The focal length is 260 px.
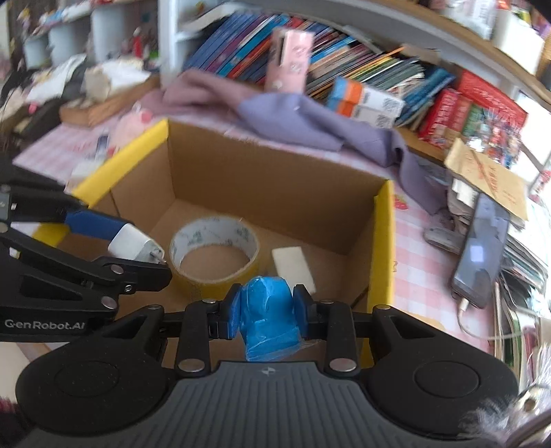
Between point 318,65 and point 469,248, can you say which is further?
point 318,65

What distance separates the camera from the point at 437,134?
1.529 ft

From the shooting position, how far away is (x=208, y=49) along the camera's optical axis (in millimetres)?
528

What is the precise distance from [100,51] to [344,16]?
803 millimetres

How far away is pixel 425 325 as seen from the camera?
70 millimetres

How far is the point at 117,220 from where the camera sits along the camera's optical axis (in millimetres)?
157

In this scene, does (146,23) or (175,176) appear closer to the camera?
(175,176)

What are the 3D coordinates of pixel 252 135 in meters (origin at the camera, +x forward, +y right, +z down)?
(0.452, -0.026, -0.173)

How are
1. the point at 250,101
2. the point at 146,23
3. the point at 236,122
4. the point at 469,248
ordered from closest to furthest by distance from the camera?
the point at 469,248
the point at 250,101
the point at 236,122
the point at 146,23

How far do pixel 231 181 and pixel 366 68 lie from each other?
1.356 ft

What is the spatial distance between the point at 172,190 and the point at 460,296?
0.41 m

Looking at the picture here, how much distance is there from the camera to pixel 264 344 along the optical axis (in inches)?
4.58

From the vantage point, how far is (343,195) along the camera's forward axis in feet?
0.77

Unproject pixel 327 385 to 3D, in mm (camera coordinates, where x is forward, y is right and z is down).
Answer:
(49, 14, 35)

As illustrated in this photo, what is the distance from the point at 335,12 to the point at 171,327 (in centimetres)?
71.8

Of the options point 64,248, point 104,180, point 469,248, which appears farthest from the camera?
point 469,248

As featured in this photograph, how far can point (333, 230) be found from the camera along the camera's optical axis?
266 millimetres

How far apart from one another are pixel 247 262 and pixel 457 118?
0.58 m

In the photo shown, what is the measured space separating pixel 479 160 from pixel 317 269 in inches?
14.52

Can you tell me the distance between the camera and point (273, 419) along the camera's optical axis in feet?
0.13

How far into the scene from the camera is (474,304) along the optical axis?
0.809 feet

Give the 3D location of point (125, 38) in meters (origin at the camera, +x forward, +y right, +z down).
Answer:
(0.659, -0.533, -0.724)
